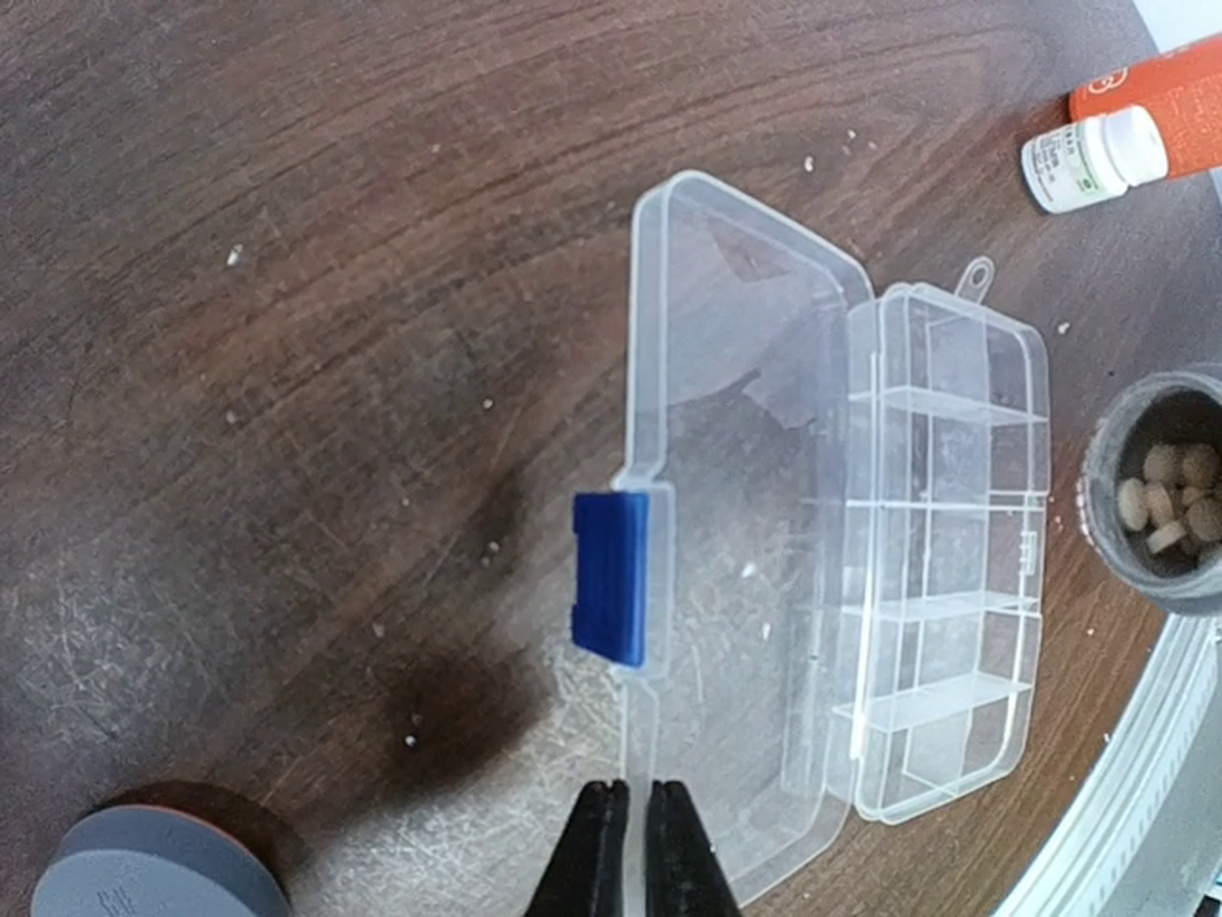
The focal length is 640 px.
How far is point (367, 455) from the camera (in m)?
0.105
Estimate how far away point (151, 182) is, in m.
0.086
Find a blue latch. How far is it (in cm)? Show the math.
Pixel: (608, 520)
Endpoints: (608, 657), (611, 493)
Size in the image = √((611 − 608)² + (657 − 493)²) = 164 px
Physical size ≈ 2.4 cm
Depth = focal length × physical size / size in the image = 640 × 2.4 / 164 = 9.4 cm
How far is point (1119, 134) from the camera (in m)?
0.146
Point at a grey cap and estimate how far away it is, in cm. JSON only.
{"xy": [134, 860], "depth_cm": 7.1}
